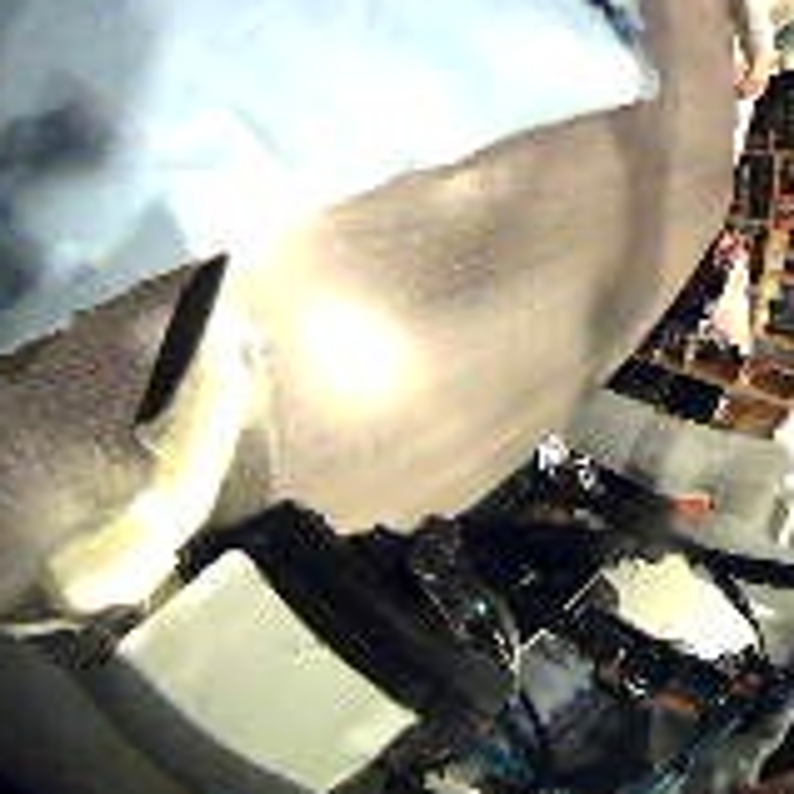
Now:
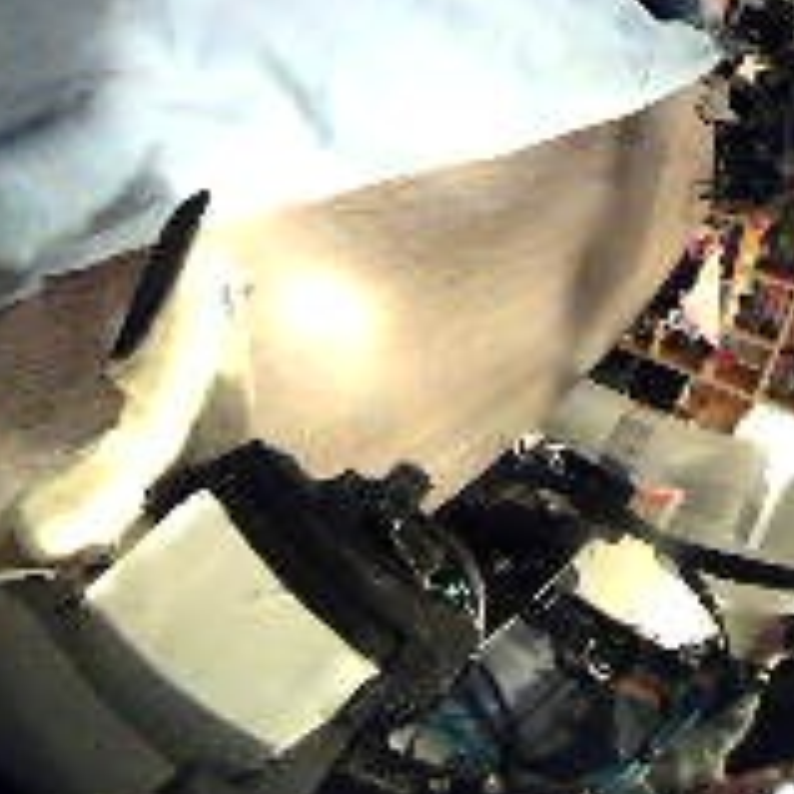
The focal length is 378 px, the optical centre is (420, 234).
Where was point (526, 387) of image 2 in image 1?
[542, 400]
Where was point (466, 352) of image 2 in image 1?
[477, 365]
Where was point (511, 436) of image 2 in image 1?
[531, 447]
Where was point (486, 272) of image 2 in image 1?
[490, 287]
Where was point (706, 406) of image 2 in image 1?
[744, 418]
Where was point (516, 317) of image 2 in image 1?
[524, 330]
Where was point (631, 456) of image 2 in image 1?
[658, 464]
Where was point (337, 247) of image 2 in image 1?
[346, 269]
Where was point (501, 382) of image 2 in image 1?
[517, 397]
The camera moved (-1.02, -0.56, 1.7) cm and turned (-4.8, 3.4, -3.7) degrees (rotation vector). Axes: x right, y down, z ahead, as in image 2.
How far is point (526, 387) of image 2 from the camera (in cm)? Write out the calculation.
Match in image 1: (542, 400)
Lens distortion: too large to triangulate
Estimated depth ~ 27.3 cm
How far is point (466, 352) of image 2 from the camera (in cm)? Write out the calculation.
Match in image 1: (477, 365)
Lens distortion: small
Corrected for the turn = (477, 365) rotated by (4.8, -3.4, 3.7) degrees = (446, 332)
Parallax in x = 446 - 466 = -20 px
Pixels from centre = 446 - 420 = 26 px
Depth = (focal length * move right - pixels from centre * move ahead) / parallax = (378 * (-1.02) - 26 * 1.7) / (-20) = (-385.56 - 44.2) / (-20) = -429.76 / (-20) = 21.5 cm
